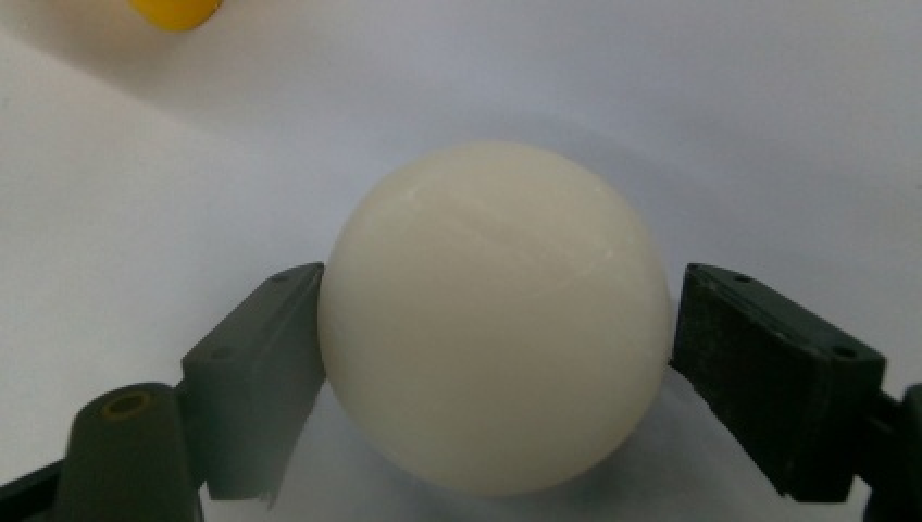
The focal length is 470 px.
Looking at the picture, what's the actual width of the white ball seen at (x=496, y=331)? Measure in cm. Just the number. 5.8
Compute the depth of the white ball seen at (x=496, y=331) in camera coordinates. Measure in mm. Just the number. 72
